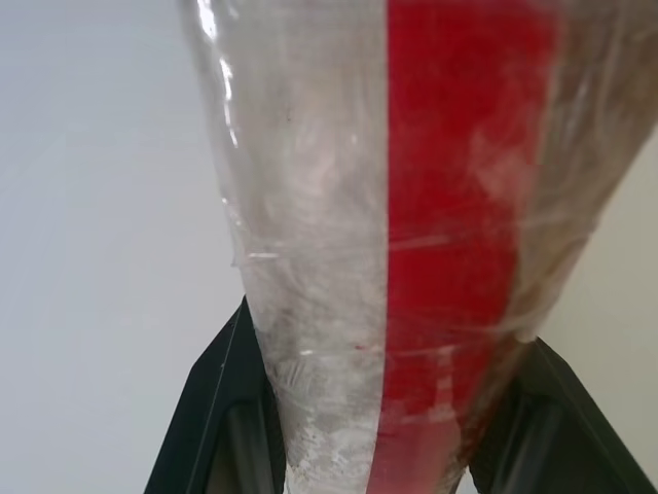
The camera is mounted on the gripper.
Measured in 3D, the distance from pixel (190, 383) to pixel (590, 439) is 2.6 in.
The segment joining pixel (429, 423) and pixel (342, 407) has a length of 0.5 in.
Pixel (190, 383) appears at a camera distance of 2.8 in.
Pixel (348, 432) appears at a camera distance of 2.6 in.
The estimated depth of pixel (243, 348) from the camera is 2.6 in.
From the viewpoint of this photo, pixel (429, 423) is 2.5 in away.
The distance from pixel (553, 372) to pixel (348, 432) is 1.4 in.
